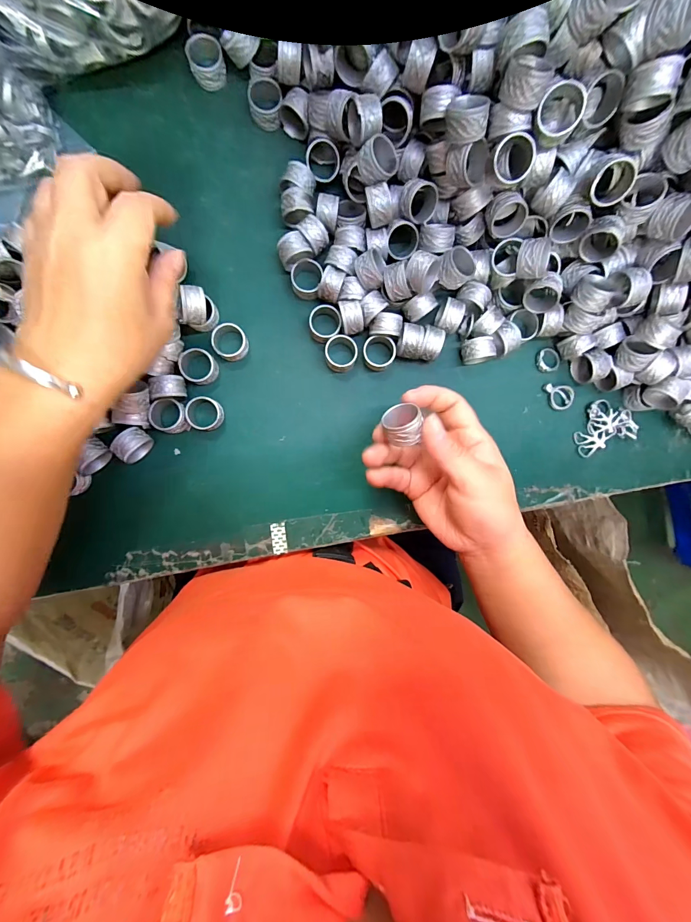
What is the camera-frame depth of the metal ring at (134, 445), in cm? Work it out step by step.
Opposite edges: (118, 459), (145, 431)
True size across the line of sight ≈ 3.2 cm
Apparent size = sqrt((145 - 118)^2 + (459 - 431)^2) = 39 px
Focal length ≈ 350 px
Distance from the camera = focal length * true size / apparent size = 350 * 3.2 / 39 = 28.7 cm
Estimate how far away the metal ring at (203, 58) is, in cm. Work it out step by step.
Opposite edges: (198, 33), (214, 92)
True size across the line of sight ≈ 5.0 cm
Apparent size = sqrt((214 - 198)^2 + (92 - 33)^2) = 61 px
Distance from the camera = focal length * true size / apparent size = 350 * 5.0 / 61 = 28.7 cm
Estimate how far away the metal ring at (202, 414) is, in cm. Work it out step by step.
Opposite edges: (184, 415), (224, 415)
True size across the line of sight ≈ 3.4 cm
Apparent size = 224 - 184 = 40 px
Distance from the camera = focal length * true size / apparent size = 350 * 3.4 / 40 = 29.8 cm
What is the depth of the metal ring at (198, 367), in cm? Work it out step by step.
Opposite edges: (178, 366), (218, 366)
True size across the line of sight ≈ 3.4 cm
Apparent size = 218 - 178 = 40 px
Distance from the camera = focal length * true size / apparent size = 350 * 3.4 / 40 = 29.8 cm
